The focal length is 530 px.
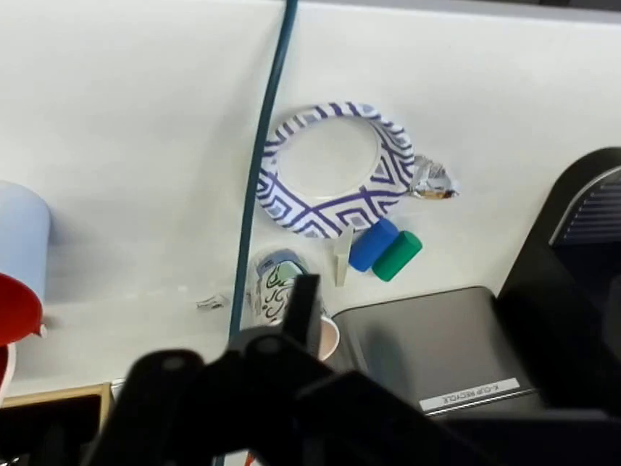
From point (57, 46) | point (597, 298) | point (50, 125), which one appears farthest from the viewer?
point (597, 298)

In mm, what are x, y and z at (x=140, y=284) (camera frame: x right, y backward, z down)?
(-178, -582, 55)

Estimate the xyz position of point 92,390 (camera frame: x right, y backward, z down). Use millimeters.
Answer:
(-267, -683, 195)

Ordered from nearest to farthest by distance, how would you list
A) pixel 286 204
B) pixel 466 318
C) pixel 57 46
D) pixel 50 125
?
pixel 57 46 → pixel 50 125 → pixel 286 204 → pixel 466 318

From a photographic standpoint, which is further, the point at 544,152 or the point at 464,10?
the point at 544,152

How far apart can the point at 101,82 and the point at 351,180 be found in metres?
0.240

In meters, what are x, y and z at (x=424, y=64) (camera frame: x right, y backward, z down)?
(0.102, -0.470, -0.151)

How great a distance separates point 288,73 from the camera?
0.452 meters

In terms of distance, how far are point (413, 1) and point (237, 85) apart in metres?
0.166

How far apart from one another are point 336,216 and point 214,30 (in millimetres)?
210

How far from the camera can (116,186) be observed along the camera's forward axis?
49.5 cm

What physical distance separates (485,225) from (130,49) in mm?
428

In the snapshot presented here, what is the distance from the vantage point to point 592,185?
1.856ft

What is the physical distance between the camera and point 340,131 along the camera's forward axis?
1.636ft

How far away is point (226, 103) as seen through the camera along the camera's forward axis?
46.0 cm

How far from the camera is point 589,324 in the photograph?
1.815ft

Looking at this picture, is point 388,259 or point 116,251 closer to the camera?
point 116,251

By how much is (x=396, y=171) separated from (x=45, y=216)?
318 mm

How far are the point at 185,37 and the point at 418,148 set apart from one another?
242 mm

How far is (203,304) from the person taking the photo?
2.042ft

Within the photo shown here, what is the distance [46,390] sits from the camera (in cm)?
66.9

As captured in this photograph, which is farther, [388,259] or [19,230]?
[388,259]

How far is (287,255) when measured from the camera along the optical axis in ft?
1.878
